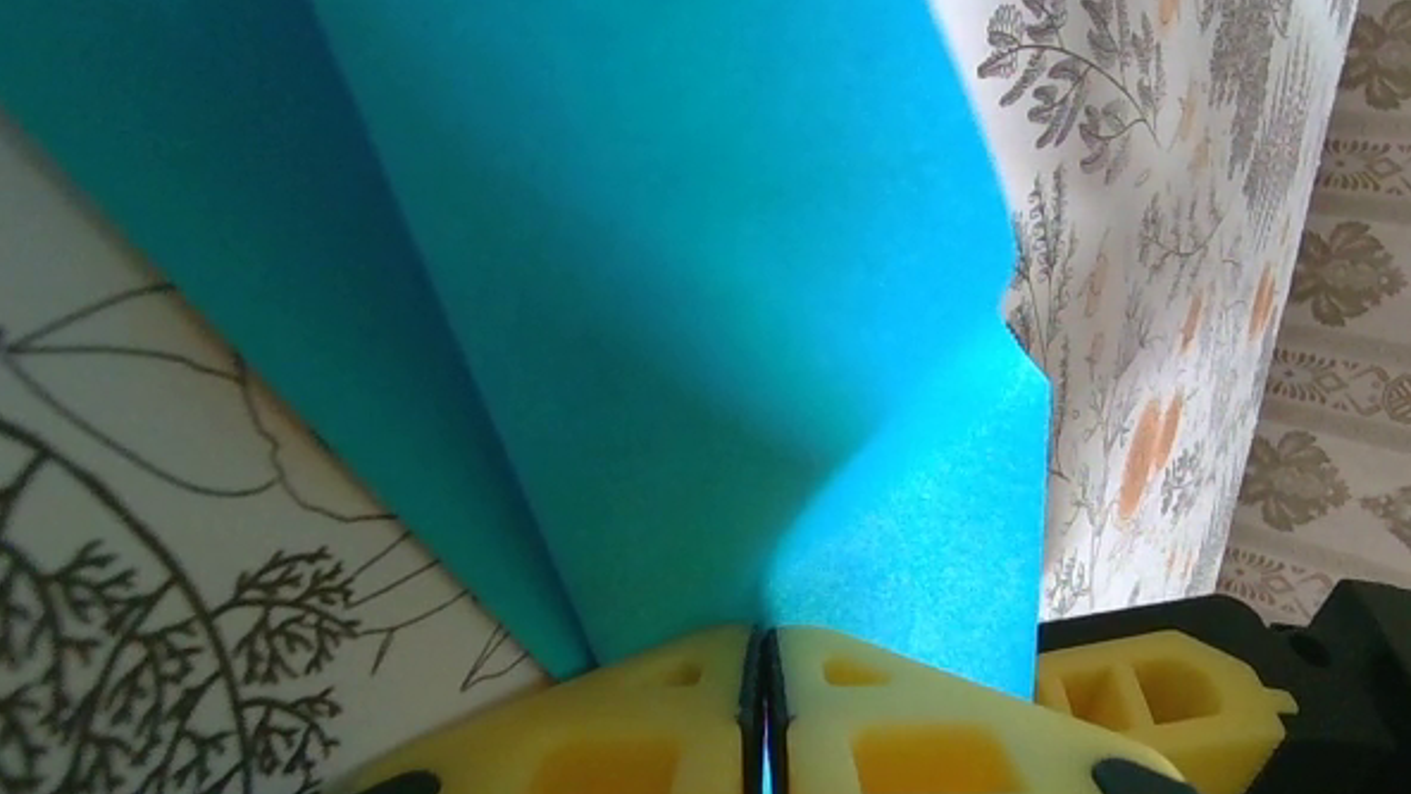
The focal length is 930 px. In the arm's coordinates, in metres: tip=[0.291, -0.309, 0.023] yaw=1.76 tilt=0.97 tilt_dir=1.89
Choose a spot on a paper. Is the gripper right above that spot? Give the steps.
Paper: at (573, 113)
Going straight down, the gripper lands at: (700, 636)
Error right in the image ≈ -0.017 m
Error up in the image ≈ 0.056 m
Image right, in the arm's axes = (cos(yaw), sin(yaw)) = (cos(1.76), sin(1.76)) = (-0.188, 0.982)
Image up, in the arm's axes = (-sin(yaw), cos(yaw)) = (-0.982, -0.188)
Move = error right * image right + error up * image up = -0.017 * (-0.188, 0.982) + 0.056 * (-0.982, -0.188) = (-0.052, -0.027) m
Target = tip + move = (0.291, -0.309) + (-0.052, -0.027) = (0.239, -0.336) m
Distance to move = sqrt((-0.052)^2 + (-0.027)^2) = 0.059 m
Lined up (within 0.02 m)? 0.059 >= 0.02, so no
